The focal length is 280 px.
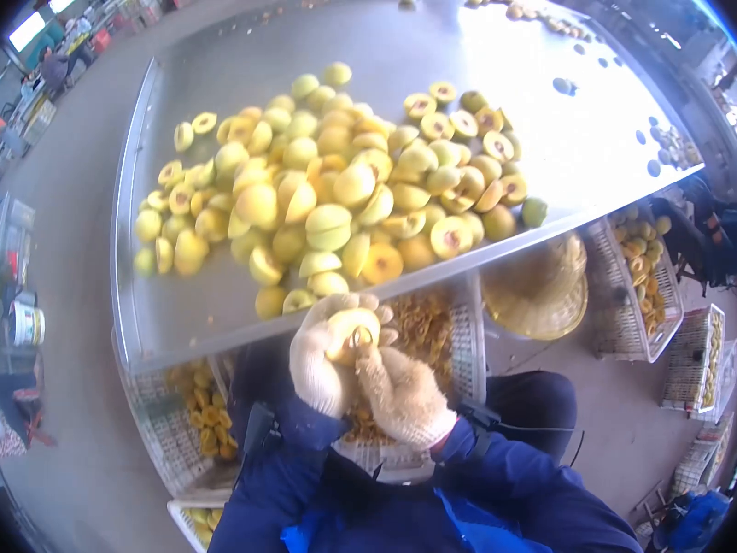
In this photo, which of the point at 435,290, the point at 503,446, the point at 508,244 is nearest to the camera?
the point at 503,446

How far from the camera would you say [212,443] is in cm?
71.1

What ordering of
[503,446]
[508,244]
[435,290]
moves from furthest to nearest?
[435,290] → [508,244] → [503,446]

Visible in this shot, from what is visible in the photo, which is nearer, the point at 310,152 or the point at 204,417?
the point at 310,152

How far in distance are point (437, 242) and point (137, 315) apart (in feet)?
1.960

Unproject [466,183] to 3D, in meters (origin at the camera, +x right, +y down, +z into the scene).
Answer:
(0.167, -0.157, 0.444)

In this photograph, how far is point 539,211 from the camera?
1.391ft

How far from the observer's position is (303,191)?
0.396m

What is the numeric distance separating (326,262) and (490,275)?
1.152ft

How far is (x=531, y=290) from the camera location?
53.7 cm

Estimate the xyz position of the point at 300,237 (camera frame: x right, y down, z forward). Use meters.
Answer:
(-0.103, -0.058, 0.419)

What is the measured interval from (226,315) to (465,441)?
1.342 ft

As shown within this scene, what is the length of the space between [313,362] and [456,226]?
29.4 centimetres

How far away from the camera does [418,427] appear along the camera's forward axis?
0.276 m

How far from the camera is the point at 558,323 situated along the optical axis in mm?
540

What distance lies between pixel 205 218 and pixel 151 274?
196 mm

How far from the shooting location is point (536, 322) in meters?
0.543

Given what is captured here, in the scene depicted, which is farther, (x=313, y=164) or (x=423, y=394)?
(x=313, y=164)

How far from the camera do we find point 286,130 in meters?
0.443

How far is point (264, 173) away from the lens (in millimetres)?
397

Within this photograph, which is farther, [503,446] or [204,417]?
[204,417]

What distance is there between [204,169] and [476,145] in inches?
21.09

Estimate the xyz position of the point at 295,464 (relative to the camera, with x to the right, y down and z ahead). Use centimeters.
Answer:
(-8.8, 22.9, 28.1)
